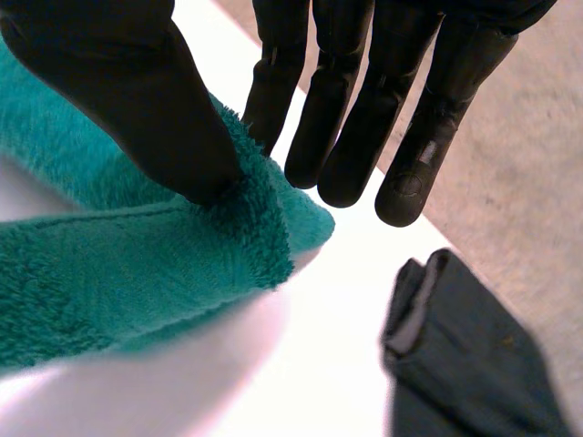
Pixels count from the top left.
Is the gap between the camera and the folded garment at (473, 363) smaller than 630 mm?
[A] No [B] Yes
[B] Yes
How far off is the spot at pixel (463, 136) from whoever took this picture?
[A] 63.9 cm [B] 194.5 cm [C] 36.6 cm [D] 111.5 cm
[A] 63.9 cm
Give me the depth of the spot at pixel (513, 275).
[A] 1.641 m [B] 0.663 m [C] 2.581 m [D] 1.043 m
[B] 0.663 m
